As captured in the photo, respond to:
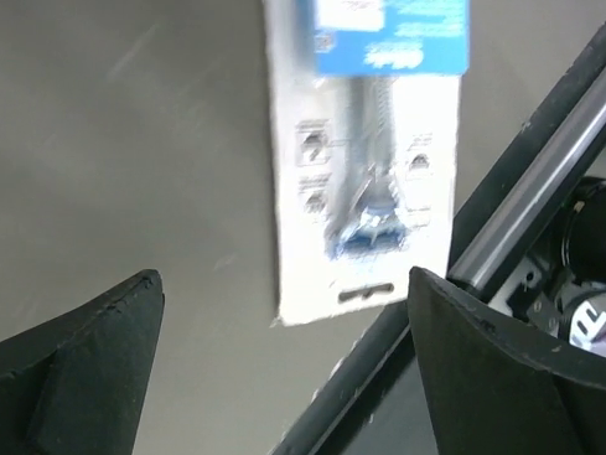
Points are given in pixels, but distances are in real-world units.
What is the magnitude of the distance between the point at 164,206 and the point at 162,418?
0.10m

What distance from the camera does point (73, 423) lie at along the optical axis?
0.09 metres

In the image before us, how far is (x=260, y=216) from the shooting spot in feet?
0.74

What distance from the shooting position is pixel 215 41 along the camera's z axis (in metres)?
0.20

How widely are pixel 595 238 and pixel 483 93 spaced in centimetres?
10.6

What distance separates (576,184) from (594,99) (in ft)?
0.18

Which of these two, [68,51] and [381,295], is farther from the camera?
[381,295]

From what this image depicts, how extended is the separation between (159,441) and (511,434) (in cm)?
19.3

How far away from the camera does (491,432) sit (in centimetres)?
9.0

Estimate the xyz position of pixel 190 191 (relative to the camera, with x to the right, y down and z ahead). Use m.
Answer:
(-0.049, -0.016, 0.209)

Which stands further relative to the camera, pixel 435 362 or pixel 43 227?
pixel 43 227

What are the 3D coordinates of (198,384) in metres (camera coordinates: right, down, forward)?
(-0.050, 0.076, 0.232)

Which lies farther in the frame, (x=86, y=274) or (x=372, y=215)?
(x=372, y=215)

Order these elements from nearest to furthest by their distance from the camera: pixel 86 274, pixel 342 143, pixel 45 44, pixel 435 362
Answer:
pixel 435 362, pixel 45 44, pixel 86 274, pixel 342 143

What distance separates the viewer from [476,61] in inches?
10.26

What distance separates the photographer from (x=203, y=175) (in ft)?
0.69

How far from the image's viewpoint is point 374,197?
245 millimetres

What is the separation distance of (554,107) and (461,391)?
0.821 feet

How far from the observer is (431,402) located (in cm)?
12.7

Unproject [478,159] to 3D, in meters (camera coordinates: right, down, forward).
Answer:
(0.099, -0.039, 0.277)

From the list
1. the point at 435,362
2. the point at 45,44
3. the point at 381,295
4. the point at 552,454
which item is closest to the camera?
the point at 552,454

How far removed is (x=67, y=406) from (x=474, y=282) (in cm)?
25.3

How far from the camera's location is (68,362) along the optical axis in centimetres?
8.4
